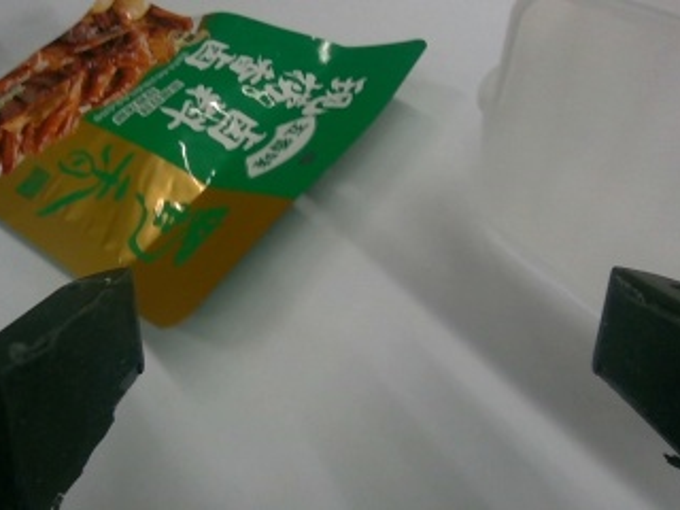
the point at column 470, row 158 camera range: 19.6 cm
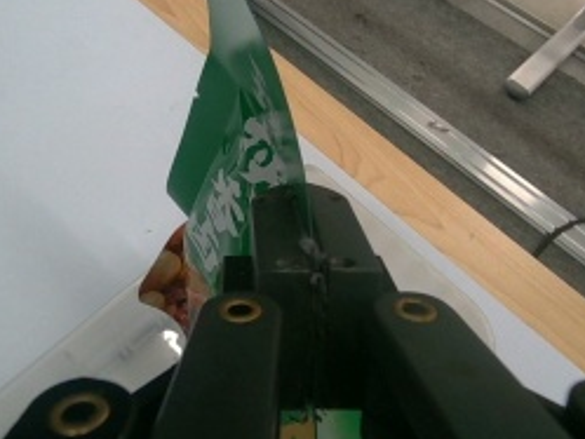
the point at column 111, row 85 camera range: 36.9 cm
